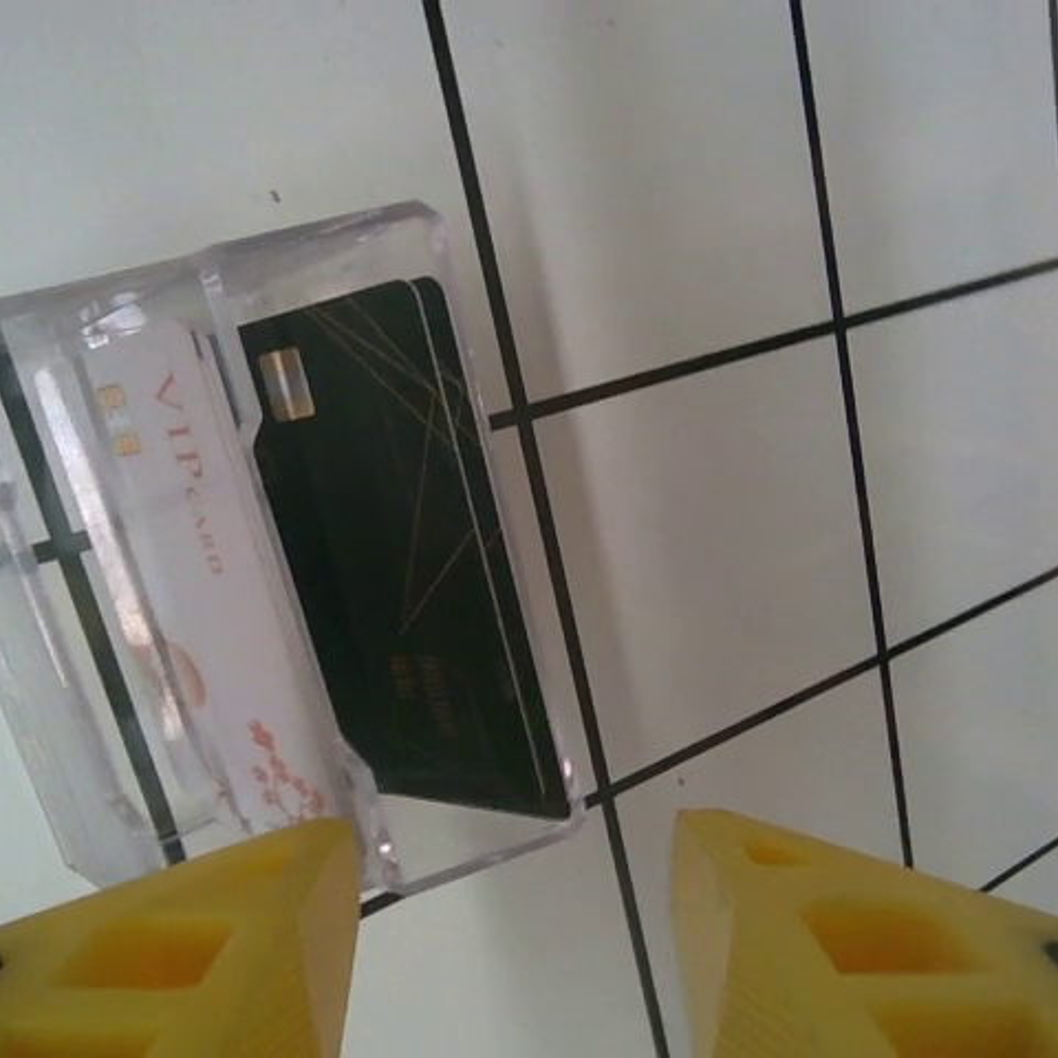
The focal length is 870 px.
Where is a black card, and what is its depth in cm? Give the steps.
Location: (408, 554)
Edge pixels: (332, 297), (455, 803)
Apparent size = √((455 - 332)² + (803 - 297)²) = 521 px
Physical size ≈ 8.7 cm
Distance = focal length × physical size / apparent size = 870 × 8.7 / 521 = 14.5 cm
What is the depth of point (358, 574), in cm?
14.3
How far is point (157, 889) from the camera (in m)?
0.073
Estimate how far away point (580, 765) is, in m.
0.220
